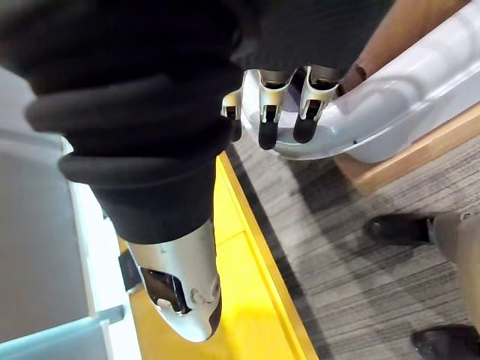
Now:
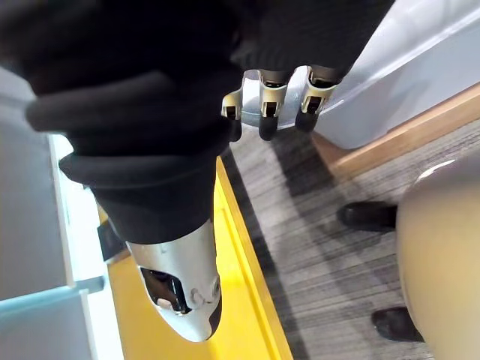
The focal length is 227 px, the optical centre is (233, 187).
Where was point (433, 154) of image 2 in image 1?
[457, 161]
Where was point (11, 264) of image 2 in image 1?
[34, 298]
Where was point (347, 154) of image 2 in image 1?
[371, 168]
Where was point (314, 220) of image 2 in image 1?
[339, 236]
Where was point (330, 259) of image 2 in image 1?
[360, 277]
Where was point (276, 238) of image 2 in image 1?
[299, 258]
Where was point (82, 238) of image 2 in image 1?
[101, 267]
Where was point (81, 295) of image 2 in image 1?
[102, 326]
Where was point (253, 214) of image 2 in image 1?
[273, 234]
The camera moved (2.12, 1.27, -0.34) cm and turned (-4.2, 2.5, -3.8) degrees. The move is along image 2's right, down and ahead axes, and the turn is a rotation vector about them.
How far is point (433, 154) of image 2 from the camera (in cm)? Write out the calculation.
In image 1: (457, 161)
Lens distortion: small
Corrected for the turn = (457, 161) rotated by (4.2, -2.5, 3.8) degrees = (442, 160)
Disparity in x = 442 - 433 = 9 px, too small to triangulate
Estimated depth ~ 50.2 cm
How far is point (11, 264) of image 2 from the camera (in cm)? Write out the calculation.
In image 1: (34, 298)
Lens distortion: small
Corrected for the turn = (34, 298) rotated by (4.2, -2.5, 3.8) degrees = (16, 268)
Disparity in x = 16 - 11 = 5 px, too small to triangulate
Estimated depth ~ 72.9 cm
